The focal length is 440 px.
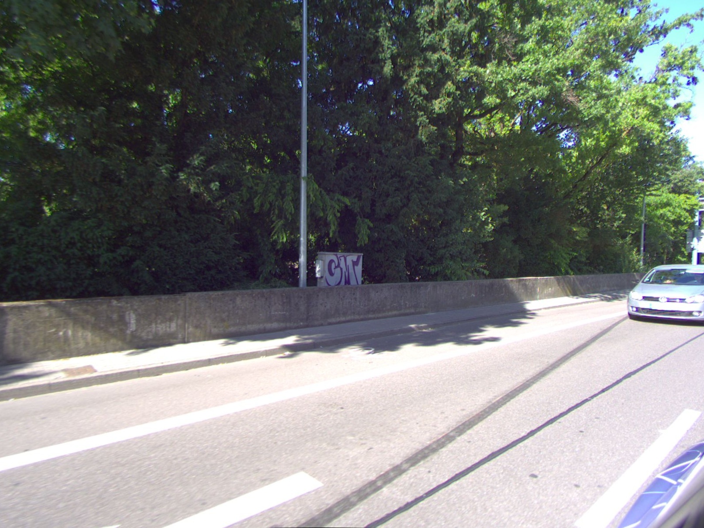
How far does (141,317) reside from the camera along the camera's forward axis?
649cm

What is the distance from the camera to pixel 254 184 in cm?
948

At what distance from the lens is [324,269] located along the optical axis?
34.5 ft

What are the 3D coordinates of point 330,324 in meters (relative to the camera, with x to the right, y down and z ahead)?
(-0.47, 1.21, 9.19)

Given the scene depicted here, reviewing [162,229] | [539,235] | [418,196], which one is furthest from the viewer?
[539,235]

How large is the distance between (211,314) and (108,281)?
7.04 ft

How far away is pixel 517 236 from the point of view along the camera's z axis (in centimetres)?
1764

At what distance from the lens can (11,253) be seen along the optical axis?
254 inches

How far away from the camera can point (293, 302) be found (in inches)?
335

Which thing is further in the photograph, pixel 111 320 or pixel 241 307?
pixel 241 307

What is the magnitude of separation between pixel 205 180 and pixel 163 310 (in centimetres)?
292

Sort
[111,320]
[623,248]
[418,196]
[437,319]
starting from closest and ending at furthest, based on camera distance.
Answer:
1. [111,320]
2. [437,319]
3. [418,196]
4. [623,248]

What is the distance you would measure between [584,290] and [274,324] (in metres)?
16.0

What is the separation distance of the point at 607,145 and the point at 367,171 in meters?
13.7

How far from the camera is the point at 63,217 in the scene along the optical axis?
276 inches

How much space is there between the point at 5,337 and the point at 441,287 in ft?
31.4

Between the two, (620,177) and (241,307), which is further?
(620,177)

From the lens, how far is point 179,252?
8.39m

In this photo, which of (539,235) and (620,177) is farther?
(620,177)

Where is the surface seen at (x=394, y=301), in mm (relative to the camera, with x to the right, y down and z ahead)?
(1031, 863, 10688)

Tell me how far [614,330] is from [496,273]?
6028 millimetres

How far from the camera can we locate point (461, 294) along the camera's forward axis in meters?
12.7

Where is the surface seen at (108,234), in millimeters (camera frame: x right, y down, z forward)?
(-4607, -533, 7961)
